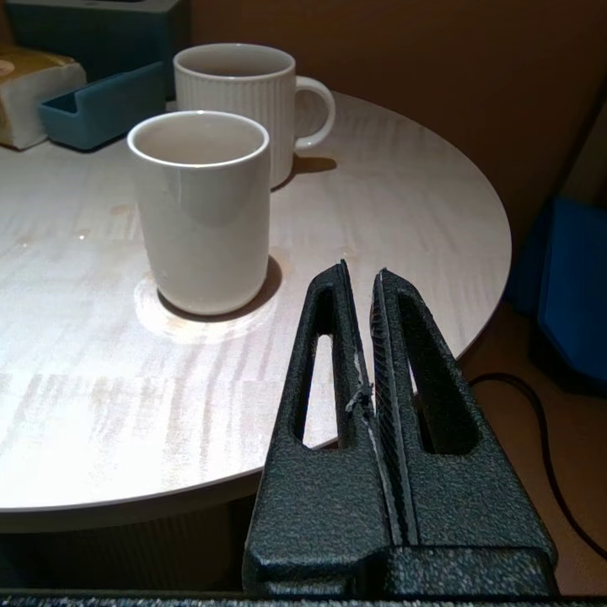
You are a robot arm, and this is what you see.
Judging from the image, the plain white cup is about 11.5 cm long.
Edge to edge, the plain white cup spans 6.8 cm.
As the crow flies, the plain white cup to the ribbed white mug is 15.9 cm.
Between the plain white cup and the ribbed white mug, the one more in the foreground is the plain white cup.
